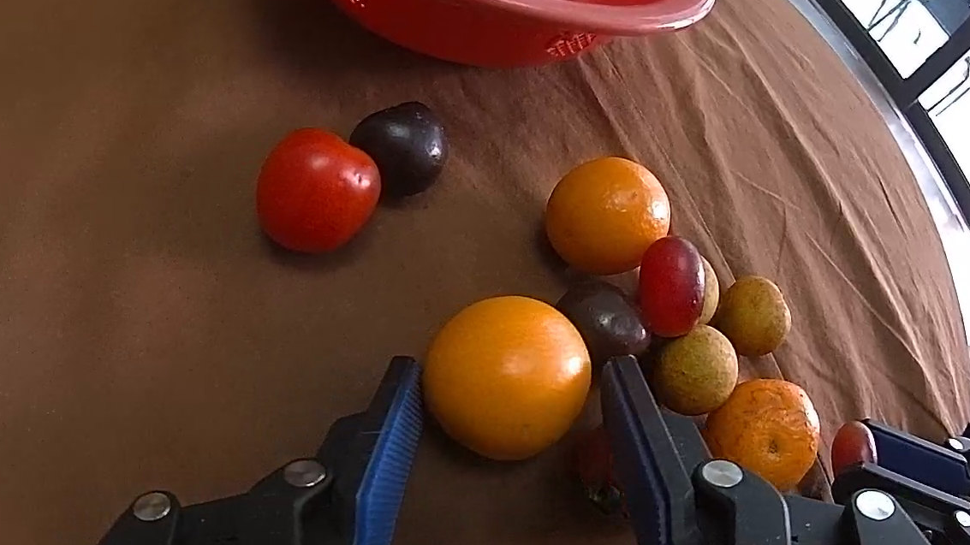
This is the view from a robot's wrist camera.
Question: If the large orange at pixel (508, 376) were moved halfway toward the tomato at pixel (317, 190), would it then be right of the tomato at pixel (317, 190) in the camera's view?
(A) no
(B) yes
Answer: B

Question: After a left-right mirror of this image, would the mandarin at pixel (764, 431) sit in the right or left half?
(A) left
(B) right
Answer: A

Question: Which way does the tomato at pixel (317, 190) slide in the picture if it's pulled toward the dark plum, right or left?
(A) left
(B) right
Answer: B

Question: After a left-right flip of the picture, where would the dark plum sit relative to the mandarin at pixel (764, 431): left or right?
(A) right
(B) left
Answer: A

